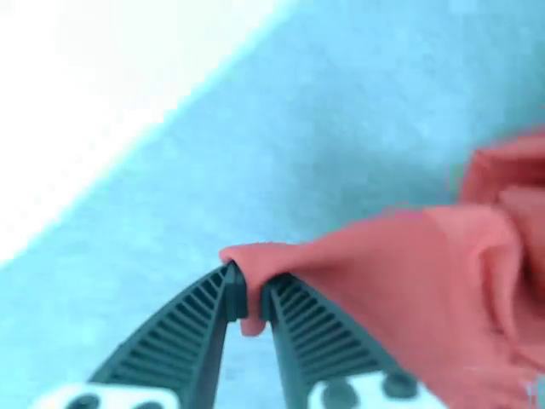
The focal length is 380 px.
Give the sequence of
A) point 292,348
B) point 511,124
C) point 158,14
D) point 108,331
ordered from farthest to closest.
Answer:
point 158,14 > point 108,331 > point 511,124 > point 292,348

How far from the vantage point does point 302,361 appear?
89mm

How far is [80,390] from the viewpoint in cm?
7.3

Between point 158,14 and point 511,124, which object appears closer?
point 511,124

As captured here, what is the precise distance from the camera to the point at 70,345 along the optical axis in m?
0.32

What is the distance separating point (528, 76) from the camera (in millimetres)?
292

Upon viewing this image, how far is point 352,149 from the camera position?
1.022ft

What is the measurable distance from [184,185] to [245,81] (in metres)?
0.11

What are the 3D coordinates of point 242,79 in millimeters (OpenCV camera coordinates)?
(-27, -117, 358)

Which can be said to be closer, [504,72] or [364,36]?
[504,72]

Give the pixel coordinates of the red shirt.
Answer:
[401,281]

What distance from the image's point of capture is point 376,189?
0.30m

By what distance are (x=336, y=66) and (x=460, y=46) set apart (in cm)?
9.9

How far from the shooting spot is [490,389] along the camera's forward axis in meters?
0.20

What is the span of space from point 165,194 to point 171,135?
0.06m

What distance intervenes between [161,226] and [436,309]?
0.760ft

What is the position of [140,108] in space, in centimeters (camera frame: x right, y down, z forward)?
(-12.1, -9.0, 35.8)

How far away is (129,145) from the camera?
369 mm
